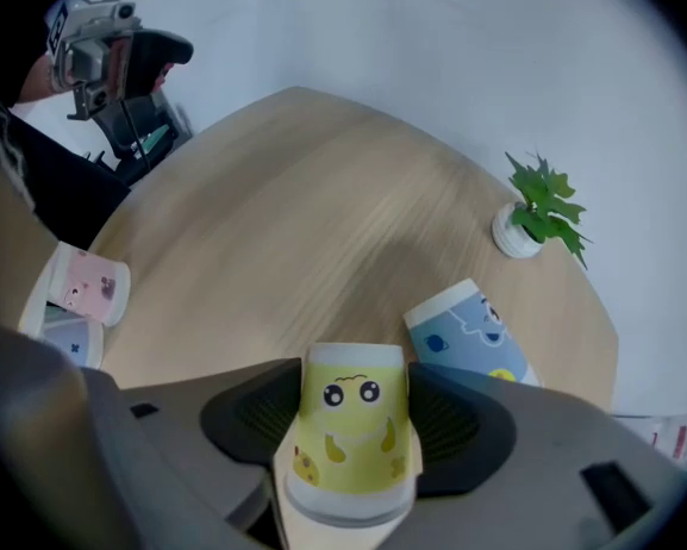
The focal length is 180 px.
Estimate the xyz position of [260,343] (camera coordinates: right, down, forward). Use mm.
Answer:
(-67, 54, 131)

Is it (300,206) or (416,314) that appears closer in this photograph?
(416,314)

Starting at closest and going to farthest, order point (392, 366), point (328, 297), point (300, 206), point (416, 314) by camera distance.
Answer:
1. point (392, 366)
2. point (416, 314)
3. point (328, 297)
4. point (300, 206)

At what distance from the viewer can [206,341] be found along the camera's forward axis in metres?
0.128

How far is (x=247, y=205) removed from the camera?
0.554 feet

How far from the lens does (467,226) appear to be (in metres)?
0.175

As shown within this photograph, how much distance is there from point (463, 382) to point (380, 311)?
3.58 inches

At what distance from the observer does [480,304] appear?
3.46 inches

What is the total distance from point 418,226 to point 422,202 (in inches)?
1.34

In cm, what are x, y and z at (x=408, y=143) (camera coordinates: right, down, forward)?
(9.4, -19.2, 21.5)

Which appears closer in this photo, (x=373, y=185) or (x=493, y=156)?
(x=373, y=185)

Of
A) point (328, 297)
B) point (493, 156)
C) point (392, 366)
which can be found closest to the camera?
point (392, 366)

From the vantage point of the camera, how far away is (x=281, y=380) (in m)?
0.072

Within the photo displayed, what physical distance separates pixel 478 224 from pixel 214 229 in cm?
29.3

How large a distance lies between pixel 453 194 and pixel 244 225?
24.0 centimetres

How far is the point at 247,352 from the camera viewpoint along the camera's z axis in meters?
0.128

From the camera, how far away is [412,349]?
5.31 inches

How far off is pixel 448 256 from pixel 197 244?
10.02 inches

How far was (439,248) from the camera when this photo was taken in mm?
164

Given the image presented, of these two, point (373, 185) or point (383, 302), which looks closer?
point (383, 302)

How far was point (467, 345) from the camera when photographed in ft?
0.269

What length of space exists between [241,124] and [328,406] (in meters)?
0.377

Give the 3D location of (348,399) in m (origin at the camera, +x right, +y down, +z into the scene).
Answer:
(0.002, 0.055, 0.070)
